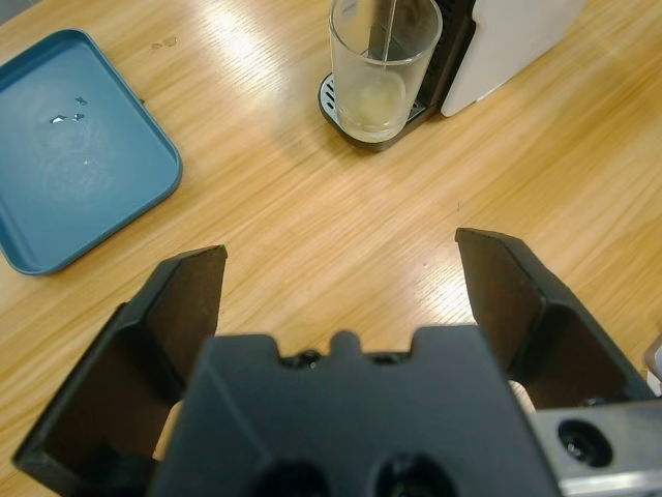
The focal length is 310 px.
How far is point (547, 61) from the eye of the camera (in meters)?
0.324

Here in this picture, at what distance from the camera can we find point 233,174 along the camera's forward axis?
0.937 ft

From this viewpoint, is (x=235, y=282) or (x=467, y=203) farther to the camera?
(x=467, y=203)

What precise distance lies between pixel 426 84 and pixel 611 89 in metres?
0.228

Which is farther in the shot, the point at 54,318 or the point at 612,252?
the point at 612,252

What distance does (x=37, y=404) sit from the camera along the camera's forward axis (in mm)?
237

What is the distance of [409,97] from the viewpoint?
225 millimetres

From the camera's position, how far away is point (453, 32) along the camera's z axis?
0.687ft

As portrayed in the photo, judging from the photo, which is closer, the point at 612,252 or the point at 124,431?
the point at 124,431

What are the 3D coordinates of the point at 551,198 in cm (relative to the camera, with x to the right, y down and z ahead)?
(20.1, -6.6, 28.7)

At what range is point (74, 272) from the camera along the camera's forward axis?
26.1 cm

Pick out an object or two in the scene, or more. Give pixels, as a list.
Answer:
- glass (383, 67)

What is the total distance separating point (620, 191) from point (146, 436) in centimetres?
40.2

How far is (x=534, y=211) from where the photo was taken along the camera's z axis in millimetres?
283

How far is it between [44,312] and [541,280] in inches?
13.67

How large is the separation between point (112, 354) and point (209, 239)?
21.7cm

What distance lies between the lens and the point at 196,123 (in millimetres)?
297

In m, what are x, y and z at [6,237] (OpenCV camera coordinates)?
(-0.291, -0.027, 0.261)
